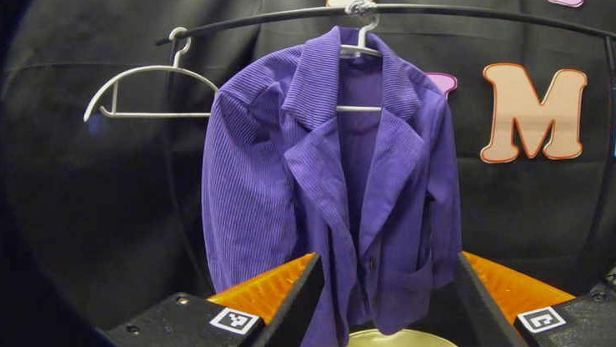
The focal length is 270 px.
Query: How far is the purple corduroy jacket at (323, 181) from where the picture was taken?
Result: 28 centimeters
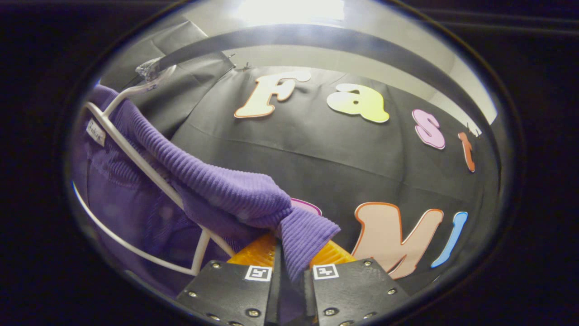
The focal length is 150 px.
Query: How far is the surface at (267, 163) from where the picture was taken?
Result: 41 centimeters
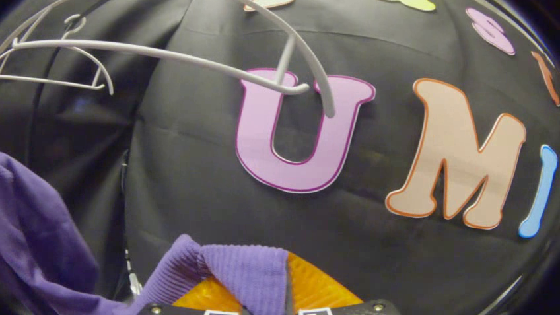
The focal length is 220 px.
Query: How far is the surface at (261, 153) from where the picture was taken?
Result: 49 centimeters
